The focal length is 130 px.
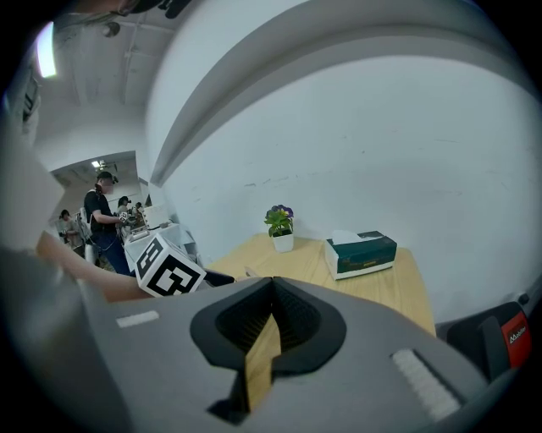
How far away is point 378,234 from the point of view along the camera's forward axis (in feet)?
0.896

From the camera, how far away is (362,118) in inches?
10.29

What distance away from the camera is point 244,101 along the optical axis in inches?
17.39

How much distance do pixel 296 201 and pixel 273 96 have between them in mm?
408

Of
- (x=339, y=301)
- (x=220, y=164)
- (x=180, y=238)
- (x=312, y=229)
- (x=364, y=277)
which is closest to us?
(x=339, y=301)

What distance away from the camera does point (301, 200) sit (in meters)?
0.446

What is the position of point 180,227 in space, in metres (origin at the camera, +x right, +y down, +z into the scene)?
(-1.016, 0.142, 1.233)

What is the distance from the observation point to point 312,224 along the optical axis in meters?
0.449

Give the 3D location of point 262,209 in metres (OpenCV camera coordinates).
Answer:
(-0.047, -0.022, 0.564)

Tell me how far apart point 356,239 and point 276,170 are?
0.352m

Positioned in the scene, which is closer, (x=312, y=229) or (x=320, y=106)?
(x=320, y=106)

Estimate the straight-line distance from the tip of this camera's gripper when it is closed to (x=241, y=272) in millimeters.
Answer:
292

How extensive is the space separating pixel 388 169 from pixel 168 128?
1.174 metres

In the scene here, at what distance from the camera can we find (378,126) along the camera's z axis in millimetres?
243

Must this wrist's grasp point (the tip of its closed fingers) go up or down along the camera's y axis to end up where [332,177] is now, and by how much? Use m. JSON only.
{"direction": "up", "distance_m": 0.167}

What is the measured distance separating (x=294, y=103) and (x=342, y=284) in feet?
1.794

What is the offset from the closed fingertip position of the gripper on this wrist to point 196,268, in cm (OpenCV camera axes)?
(-9.3, 1.9, 4.1)

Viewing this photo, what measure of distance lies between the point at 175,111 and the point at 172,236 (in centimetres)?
115.6

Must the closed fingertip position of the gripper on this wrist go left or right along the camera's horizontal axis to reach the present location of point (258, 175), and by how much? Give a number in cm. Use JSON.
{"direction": "left", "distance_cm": 5.2}

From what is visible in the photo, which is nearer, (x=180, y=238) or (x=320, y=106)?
(x=320, y=106)

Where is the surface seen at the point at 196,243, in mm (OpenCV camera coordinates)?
(-826, 325, 1256)

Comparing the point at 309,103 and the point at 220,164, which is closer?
the point at 309,103

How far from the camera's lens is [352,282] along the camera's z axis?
0.240 m

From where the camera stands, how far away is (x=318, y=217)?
42.7cm

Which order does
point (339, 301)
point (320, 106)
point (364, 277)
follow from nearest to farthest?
point (339, 301) < point (364, 277) < point (320, 106)

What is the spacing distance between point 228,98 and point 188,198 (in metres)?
0.888

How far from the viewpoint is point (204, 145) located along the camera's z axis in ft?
2.245
